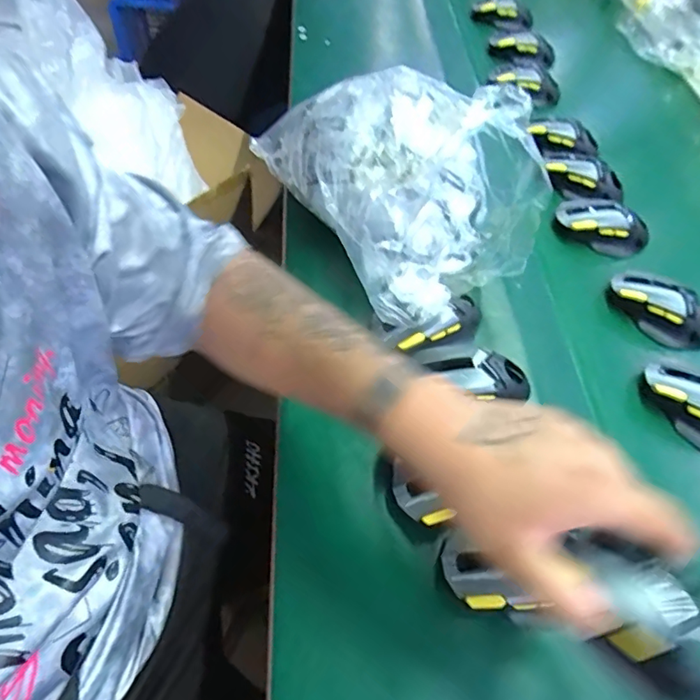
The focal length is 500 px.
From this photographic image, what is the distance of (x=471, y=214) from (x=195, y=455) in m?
0.40

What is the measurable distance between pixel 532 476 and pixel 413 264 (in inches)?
12.03

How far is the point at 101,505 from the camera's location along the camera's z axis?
0.35 meters

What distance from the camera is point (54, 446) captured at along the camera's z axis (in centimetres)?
30.2

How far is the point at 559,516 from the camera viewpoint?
0.841ft

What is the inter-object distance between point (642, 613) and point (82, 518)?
341 millimetres

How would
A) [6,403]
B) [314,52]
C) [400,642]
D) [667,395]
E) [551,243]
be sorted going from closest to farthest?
1. [6,403]
2. [400,642]
3. [667,395]
4. [551,243]
5. [314,52]

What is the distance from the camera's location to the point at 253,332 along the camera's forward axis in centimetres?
35.9

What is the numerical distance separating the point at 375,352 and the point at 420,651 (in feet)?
0.74

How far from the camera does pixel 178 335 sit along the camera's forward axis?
0.38 metres

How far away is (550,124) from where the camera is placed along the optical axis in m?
0.73

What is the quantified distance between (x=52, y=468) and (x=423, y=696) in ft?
0.96

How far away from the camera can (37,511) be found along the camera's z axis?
0.30 meters

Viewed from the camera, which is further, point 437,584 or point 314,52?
point 314,52

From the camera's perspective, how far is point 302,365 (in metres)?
0.34

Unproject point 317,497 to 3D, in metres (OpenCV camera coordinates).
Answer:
(-0.028, 0.127, 0.426)

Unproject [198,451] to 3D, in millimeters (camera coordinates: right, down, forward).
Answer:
(-163, 110, 536)

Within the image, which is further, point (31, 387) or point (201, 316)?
point (201, 316)

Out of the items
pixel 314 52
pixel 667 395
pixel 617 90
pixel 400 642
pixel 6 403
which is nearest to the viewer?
pixel 6 403

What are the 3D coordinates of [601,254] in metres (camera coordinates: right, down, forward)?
(0.305, -0.115, 0.618)

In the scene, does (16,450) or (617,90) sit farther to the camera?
(617,90)

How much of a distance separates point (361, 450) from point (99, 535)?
21.0 cm

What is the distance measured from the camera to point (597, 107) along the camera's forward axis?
1.17 m
